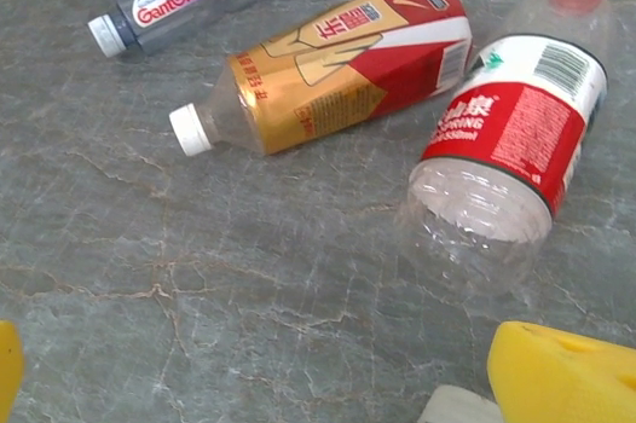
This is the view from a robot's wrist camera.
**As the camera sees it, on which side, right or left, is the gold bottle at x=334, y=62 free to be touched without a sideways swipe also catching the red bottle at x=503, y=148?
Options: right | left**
left

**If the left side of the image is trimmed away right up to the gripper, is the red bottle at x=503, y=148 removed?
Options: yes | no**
no

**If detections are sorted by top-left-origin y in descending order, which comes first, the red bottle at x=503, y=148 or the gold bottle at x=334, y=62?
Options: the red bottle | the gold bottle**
the red bottle

